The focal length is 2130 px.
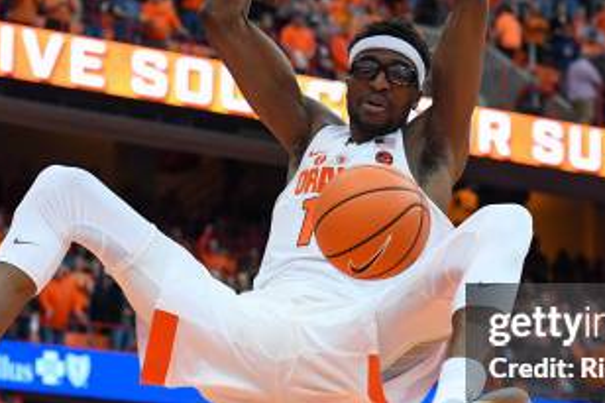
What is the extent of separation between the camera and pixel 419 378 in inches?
266

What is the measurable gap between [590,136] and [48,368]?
23.4ft

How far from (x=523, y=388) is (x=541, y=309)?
0.94 meters

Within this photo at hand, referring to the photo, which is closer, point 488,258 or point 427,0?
point 488,258

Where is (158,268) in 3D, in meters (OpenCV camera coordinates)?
(-0.45, 0.21, 6.70)

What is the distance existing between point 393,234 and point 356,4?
17394mm

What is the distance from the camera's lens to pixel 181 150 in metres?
23.2

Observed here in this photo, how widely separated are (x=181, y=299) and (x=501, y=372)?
1042 mm

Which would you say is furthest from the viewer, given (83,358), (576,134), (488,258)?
(576,134)

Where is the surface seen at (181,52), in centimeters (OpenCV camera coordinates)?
(-120, -149, 2129)

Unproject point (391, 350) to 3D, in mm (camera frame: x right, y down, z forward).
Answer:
(278, 465, 6634)

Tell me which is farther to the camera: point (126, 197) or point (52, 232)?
point (126, 197)

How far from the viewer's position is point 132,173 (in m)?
25.7

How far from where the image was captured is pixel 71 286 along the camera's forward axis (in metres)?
20.2

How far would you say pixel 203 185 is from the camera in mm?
25775

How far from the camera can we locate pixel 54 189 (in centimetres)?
653

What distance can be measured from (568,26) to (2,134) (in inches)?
280

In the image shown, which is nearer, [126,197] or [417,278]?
[417,278]

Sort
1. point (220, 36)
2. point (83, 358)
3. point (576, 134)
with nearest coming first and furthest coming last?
point (220, 36) < point (83, 358) < point (576, 134)

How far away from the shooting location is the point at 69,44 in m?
20.4

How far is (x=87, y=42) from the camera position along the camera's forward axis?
2049cm

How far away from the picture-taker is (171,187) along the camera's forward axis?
25.9 m

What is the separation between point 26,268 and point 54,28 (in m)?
14.5
